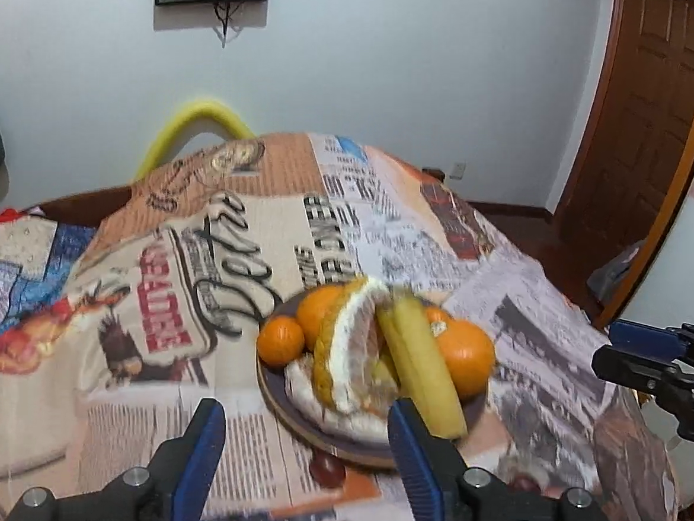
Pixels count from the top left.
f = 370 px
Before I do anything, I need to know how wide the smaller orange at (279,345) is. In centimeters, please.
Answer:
3.8 centimetres
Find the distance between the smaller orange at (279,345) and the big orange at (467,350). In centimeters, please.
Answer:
14.1 centimetres
